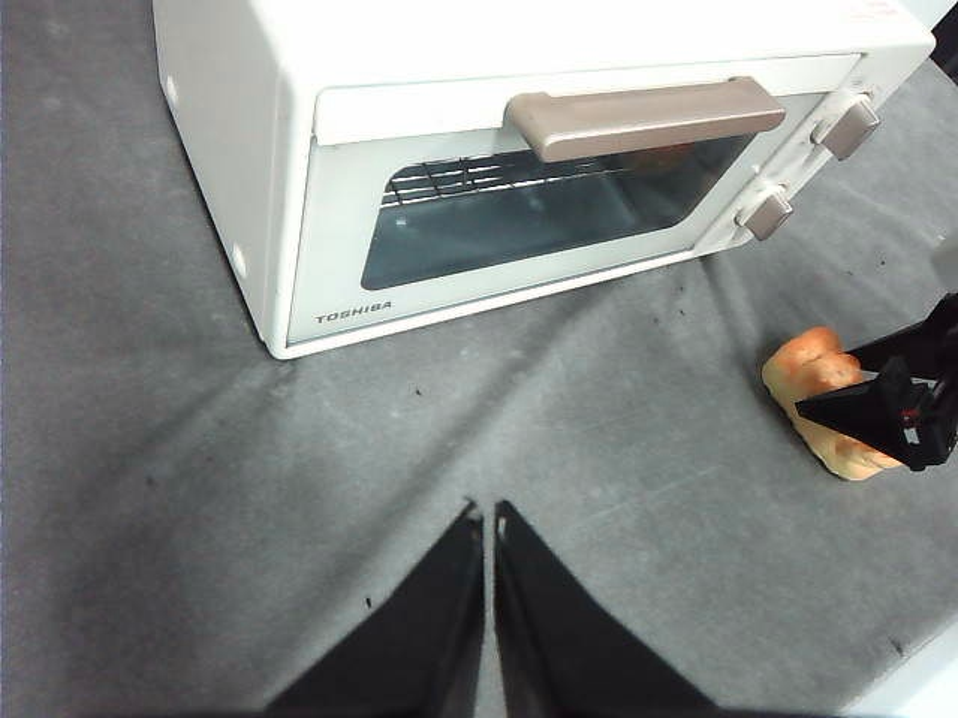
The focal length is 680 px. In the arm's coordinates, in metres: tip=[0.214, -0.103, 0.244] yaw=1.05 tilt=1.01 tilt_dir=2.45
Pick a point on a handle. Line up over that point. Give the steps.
Handle: at (644, 117)
Going straight down, the gripper lands at: (360, 704)
Gap right in the image ≈ 0.070 m
Gap up in the image ≈ 0.180 m
Image right, in the arm's axes = (cos(yaw), sin(yaw)) = (cos(1.05), sin(1.05)) = (0.498, 0.867)
Image up, in the arm's axes = (-sin(yaw), cos(yaw)) = (-0.867, 0.498)
Move = gap right × image right + gap up × image up = 0.070 × (0.498, 0.867) + 0.180 × (-0.867, 0.498) = (-0.121, 0.150) m
Target = tip + move = (0.214, -0.103) + (-0.121, 0.150) = (0.093, 0.047) m
Distance to move = √((-0.121)² + 0.150²) = 0.193 m
Lined up already (within 0.02 m)? 0.193 ≥ 0.02, so no
